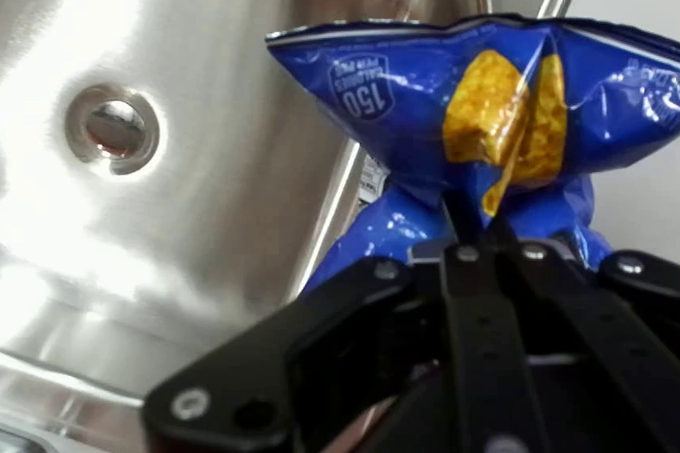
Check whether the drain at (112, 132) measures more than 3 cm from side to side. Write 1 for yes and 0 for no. 1
